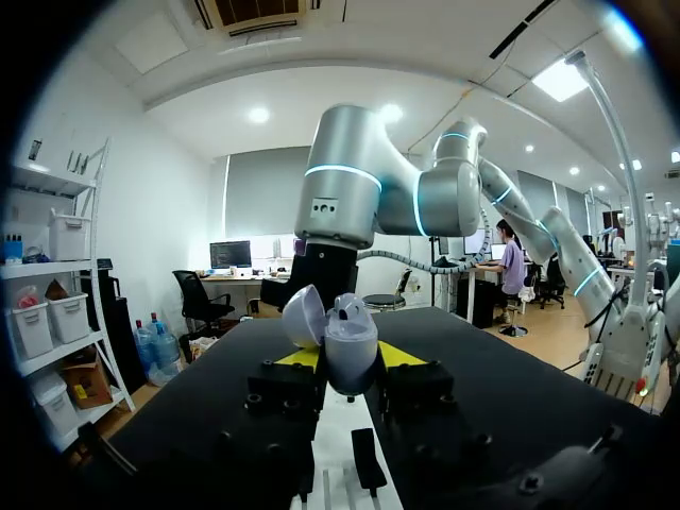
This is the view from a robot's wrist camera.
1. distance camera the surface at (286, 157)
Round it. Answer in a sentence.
In camera coordinates, the surface at (286, 157) has a depth of 107 in.
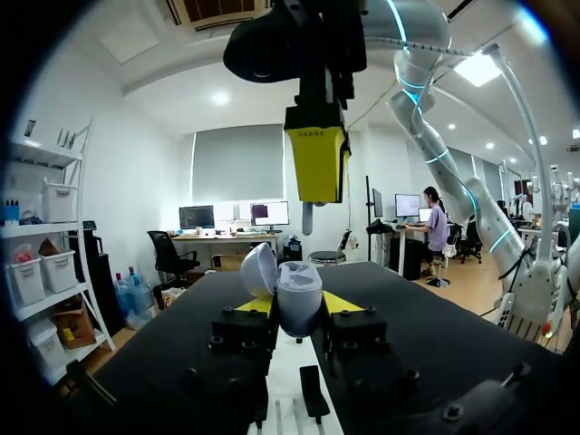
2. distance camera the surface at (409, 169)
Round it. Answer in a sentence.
In camera coordinates, the surface at (409, 169) has a depth of 107 in.
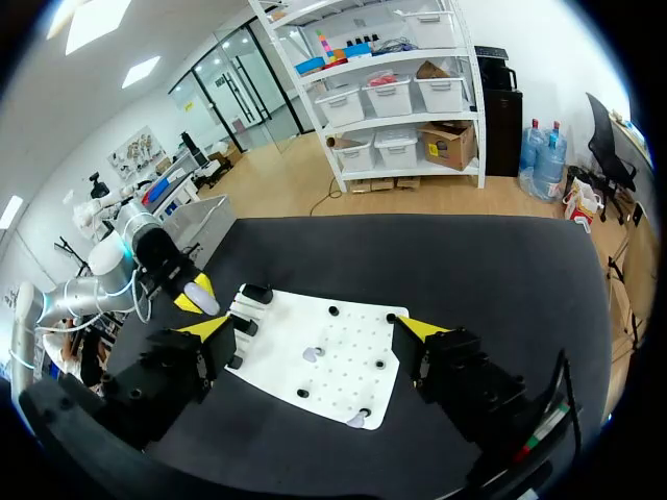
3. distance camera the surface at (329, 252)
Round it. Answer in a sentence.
In camera coordinates, the surface at (329, 252) has a depth of 15 in.
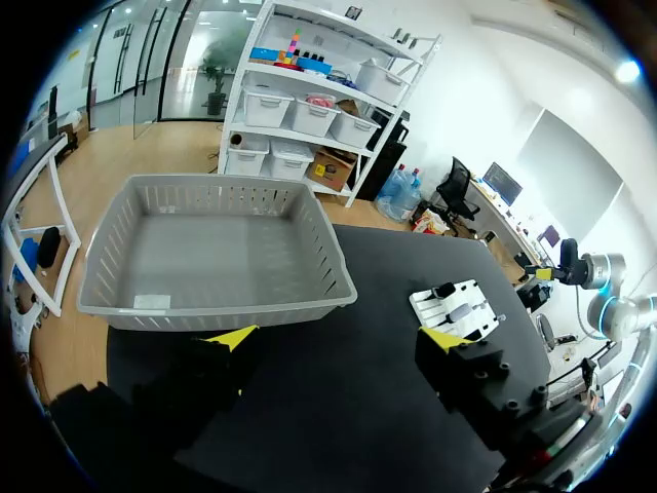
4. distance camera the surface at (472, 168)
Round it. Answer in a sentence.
In camera coordinates, the surface at (472, 168) has a depth of 98 in.
